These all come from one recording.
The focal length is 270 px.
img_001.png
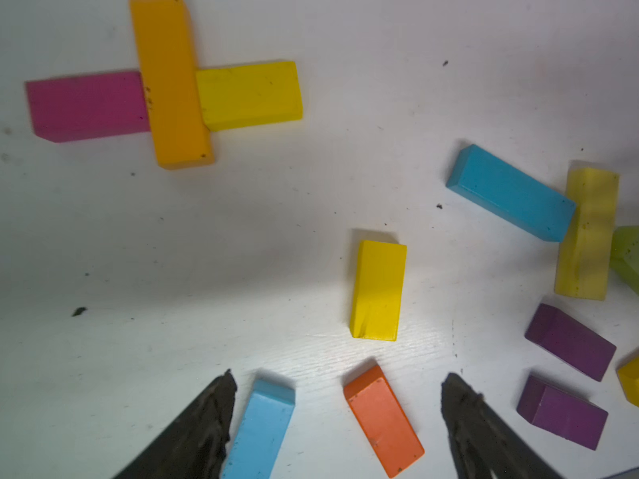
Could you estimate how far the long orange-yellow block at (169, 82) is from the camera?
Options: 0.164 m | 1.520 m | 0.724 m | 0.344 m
0.164 m
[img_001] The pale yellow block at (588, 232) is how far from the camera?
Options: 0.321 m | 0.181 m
0.181 m
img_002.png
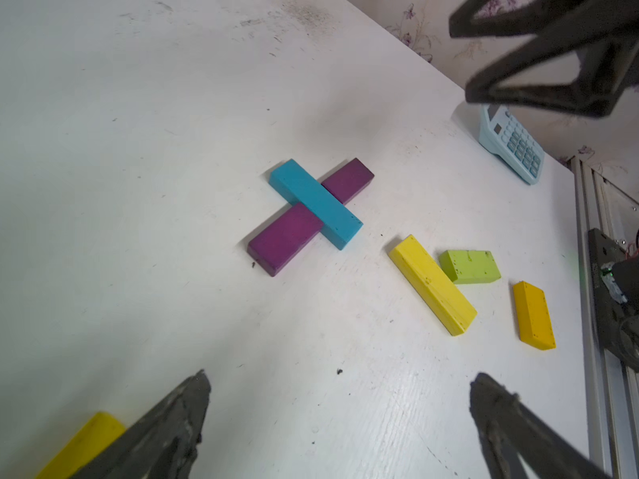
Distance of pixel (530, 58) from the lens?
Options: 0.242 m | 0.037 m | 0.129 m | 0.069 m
0.129 m
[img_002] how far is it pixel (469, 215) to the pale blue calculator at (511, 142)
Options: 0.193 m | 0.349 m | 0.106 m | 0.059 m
0.193 m
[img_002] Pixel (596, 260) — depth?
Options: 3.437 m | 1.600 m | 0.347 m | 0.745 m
0.347 m
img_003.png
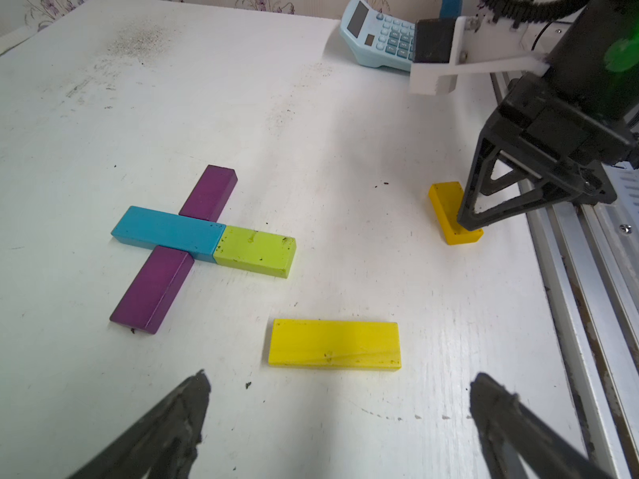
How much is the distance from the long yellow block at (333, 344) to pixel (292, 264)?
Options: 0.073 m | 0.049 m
0.073 m
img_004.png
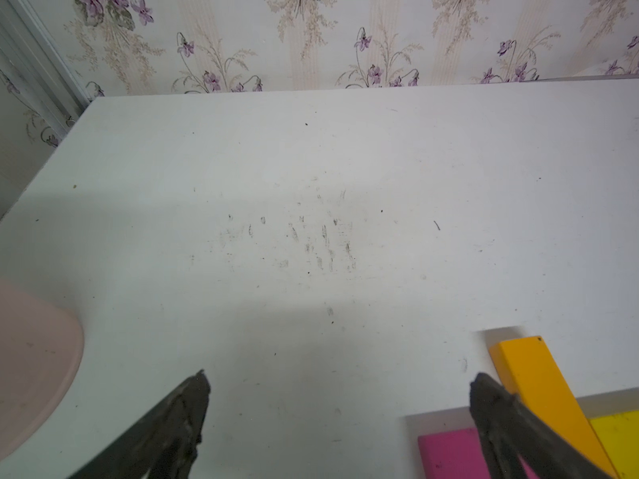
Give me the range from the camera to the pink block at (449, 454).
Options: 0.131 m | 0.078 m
0.131 m
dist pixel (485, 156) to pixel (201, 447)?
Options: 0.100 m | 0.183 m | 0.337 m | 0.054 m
0.337 m
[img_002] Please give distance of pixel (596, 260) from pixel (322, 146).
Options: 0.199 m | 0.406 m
0.406 m
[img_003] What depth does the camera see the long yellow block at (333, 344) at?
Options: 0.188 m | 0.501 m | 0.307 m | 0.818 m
0.188 m
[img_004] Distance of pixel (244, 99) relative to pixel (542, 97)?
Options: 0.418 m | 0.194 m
0.418 m
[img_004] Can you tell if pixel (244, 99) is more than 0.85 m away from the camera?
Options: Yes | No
No
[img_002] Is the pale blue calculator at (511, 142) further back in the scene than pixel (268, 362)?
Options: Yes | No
Yes
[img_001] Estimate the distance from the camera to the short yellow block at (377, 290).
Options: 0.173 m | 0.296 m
0.173 m
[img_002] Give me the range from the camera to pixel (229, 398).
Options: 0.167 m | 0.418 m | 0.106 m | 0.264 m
0.167 m
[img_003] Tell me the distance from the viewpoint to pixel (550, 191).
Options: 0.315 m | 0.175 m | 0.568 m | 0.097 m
0.175 m
